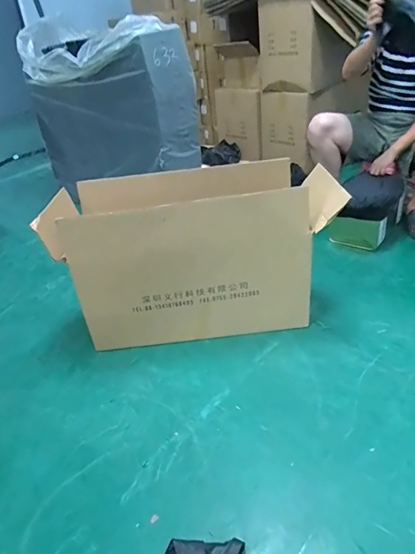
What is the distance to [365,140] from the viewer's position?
2064mm

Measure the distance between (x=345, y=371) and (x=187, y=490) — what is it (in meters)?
0.61

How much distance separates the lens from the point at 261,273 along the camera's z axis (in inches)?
54.70

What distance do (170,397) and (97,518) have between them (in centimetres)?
39.9

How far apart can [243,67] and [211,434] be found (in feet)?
7.44

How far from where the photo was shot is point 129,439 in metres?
1.19

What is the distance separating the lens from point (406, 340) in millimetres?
1419

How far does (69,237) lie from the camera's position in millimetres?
1296

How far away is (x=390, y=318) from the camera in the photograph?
1.51m

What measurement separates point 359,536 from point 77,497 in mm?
683

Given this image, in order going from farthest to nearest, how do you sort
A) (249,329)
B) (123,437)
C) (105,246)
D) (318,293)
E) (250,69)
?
1. (250,69)
2. (318,293)
3. (249,329)
4. (105,246)
5. (123,437)

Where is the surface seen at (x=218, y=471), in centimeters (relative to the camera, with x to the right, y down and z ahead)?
(2.8, 50.6, 108.6)

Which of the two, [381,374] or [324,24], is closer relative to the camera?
[381,374]

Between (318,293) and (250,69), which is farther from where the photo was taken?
(250,69)

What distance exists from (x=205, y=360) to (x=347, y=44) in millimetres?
1837

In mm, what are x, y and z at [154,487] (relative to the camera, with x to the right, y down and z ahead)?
(-136, 539, 1067)

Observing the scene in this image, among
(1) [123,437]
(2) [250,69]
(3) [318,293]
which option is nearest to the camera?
(1) [123,437]

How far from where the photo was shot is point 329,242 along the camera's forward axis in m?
1.97

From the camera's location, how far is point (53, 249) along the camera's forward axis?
1.32 metres

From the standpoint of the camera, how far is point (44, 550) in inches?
37.95

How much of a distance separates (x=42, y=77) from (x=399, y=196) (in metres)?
1.90

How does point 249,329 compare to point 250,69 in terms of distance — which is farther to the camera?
point 250,69

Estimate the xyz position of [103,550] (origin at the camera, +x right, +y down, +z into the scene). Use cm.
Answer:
(-23.8, 62.6, 95.5)
